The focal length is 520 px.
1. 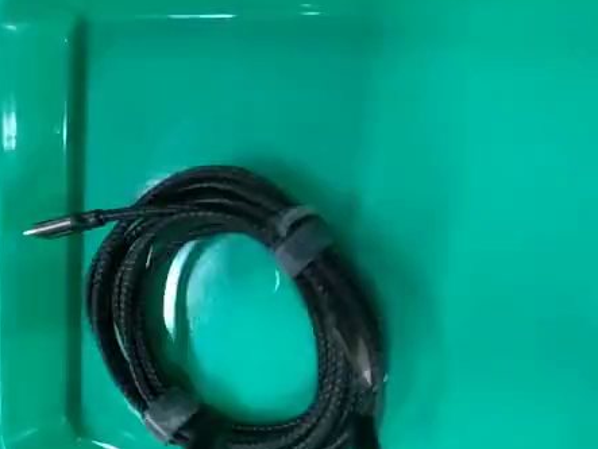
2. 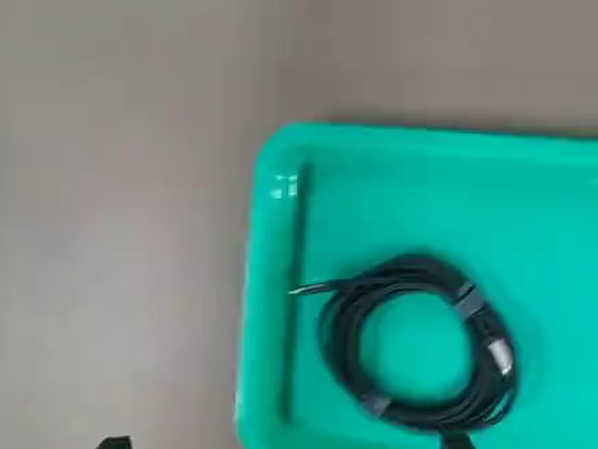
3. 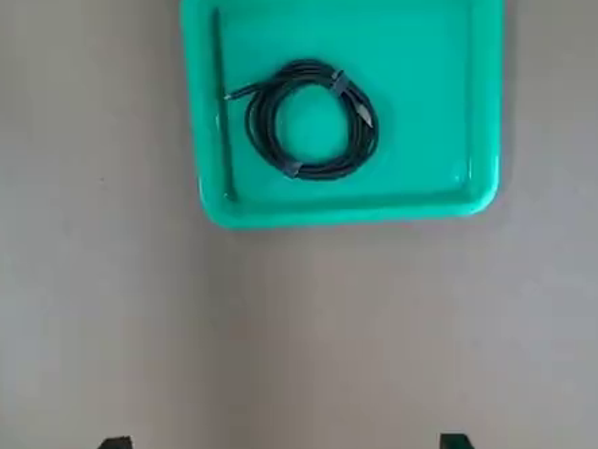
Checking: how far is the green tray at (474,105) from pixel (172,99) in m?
0.337 m.

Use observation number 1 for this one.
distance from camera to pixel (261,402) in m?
0.227 m.

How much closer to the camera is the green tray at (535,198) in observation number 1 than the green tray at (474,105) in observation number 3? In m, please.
0.404 m.

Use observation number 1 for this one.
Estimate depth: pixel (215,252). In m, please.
0.232 m.

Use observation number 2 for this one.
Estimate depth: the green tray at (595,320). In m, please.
0.347 m.

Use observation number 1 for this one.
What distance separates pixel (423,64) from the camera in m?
0.189 m.

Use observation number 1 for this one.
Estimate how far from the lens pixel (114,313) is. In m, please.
0.244 m.

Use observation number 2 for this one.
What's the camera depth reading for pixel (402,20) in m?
0.377 m.

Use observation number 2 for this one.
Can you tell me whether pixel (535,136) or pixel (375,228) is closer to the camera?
Pixel (535,136).

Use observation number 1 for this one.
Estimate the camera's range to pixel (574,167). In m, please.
0.170 m.

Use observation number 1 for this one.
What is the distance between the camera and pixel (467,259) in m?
0.187 m.

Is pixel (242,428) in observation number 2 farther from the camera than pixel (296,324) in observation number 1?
Yes.

